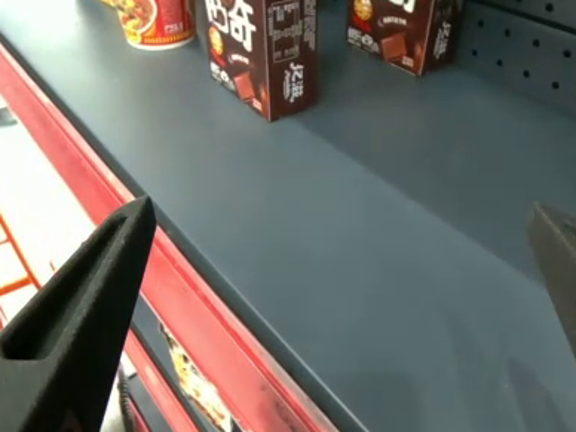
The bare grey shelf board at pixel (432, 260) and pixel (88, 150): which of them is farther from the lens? pixel (88, 150)
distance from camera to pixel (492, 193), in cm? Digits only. 30.0
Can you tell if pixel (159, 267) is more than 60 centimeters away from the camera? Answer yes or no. No
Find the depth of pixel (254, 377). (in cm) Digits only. 22.9
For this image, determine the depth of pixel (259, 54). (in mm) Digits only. 336
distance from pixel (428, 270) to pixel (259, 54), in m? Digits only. 0.186
